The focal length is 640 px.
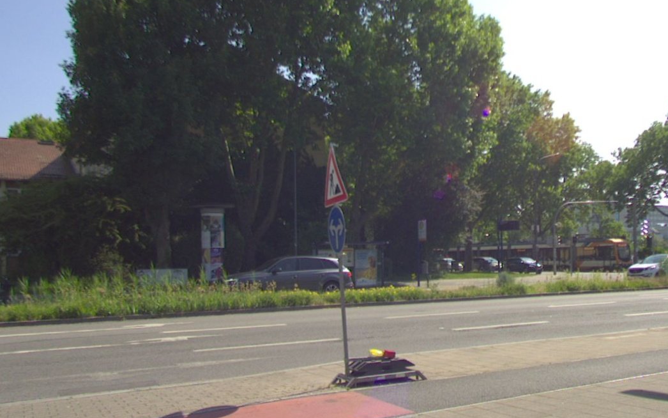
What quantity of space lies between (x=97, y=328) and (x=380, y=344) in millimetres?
7210

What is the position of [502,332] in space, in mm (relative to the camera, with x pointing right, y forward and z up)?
(3613, 13272, -2578)

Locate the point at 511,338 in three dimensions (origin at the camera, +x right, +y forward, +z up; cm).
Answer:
(330, 1147, -233)

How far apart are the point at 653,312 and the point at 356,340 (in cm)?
934

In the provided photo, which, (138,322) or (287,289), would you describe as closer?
(138,322)

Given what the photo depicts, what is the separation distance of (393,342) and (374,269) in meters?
20.6

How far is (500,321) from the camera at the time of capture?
15.3 meters

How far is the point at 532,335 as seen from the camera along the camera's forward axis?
465 inches

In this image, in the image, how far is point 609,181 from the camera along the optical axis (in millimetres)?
71895

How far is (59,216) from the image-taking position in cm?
3636

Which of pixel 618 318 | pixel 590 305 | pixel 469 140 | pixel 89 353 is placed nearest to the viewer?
pixel 89 353

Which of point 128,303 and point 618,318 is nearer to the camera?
point 618,318

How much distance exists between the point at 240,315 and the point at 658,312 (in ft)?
37.7

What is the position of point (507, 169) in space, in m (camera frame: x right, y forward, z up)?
(16.86, 60.65, 3.73)

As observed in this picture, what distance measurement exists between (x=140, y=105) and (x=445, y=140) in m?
16.9

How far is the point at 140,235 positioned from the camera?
38771 mm

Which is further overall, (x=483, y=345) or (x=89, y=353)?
(x=89, y=353)

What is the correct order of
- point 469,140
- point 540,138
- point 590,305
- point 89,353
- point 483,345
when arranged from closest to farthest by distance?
point 483,345
point 89,353
point 590,305
point 469,140
point 540,138

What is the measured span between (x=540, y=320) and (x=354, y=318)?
4.74 meters

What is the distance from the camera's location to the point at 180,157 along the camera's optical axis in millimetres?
30808

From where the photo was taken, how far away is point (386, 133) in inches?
1437

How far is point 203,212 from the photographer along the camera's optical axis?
34.9m

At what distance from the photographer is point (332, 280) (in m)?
23.1
